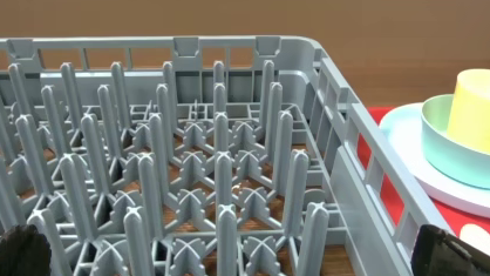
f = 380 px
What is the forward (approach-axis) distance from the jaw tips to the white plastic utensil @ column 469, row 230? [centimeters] The white plastic utensil @ column 469, row 230: 16.6 cm.
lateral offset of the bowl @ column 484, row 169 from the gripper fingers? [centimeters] Approximately 22.5 cm to the right.
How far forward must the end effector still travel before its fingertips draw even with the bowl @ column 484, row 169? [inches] Around 8.2 in forward.
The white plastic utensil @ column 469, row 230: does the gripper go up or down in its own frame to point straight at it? Go down.
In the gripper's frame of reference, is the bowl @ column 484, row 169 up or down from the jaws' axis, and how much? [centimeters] You'd move 12.3 cm down.
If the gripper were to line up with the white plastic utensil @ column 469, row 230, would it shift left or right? Right, I think.
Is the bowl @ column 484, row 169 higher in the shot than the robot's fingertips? Yes.
